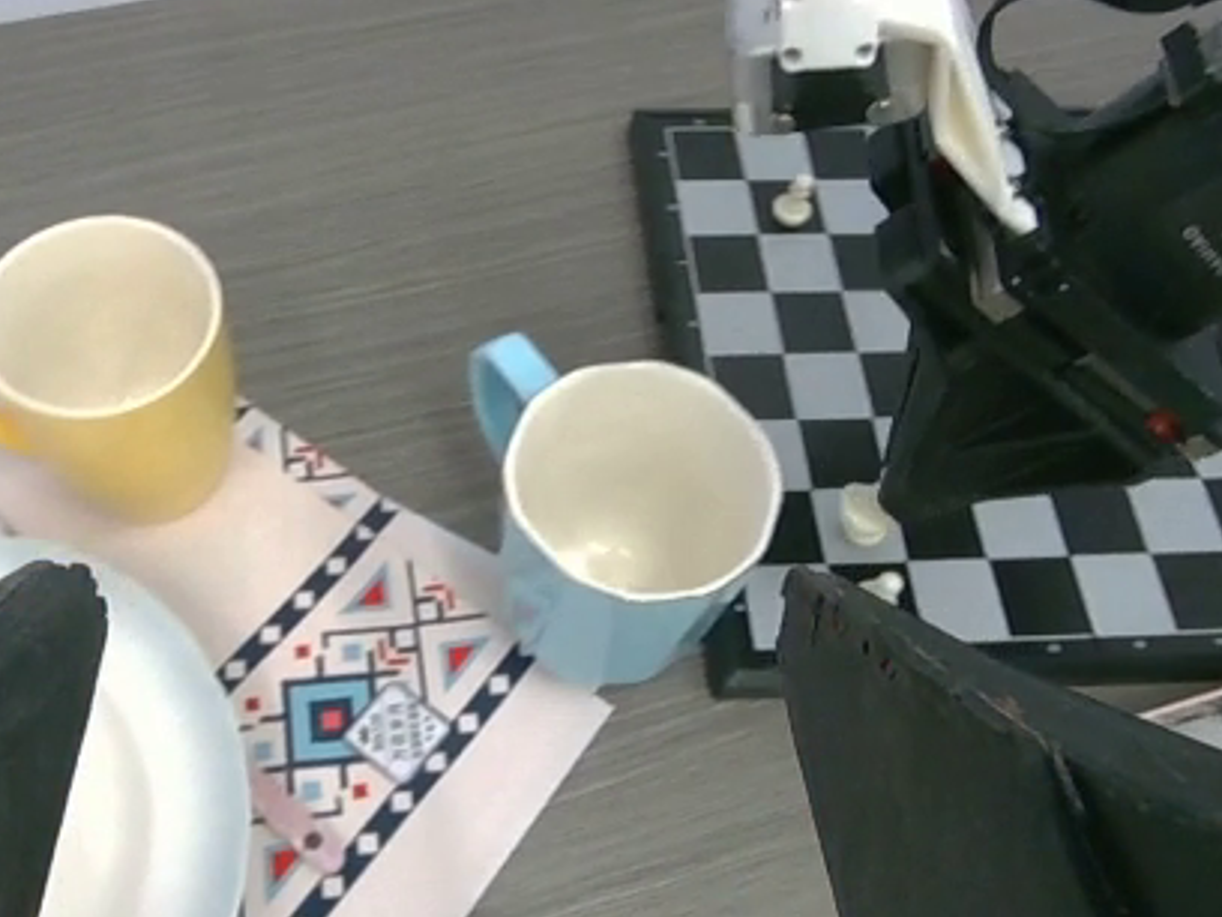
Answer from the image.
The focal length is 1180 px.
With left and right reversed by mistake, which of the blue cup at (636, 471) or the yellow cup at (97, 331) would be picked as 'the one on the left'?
the blue cup
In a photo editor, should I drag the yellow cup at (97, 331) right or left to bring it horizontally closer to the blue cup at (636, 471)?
right
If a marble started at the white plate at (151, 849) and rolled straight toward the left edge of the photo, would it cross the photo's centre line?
no
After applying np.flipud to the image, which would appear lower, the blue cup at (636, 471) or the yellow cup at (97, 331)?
the yellow cup
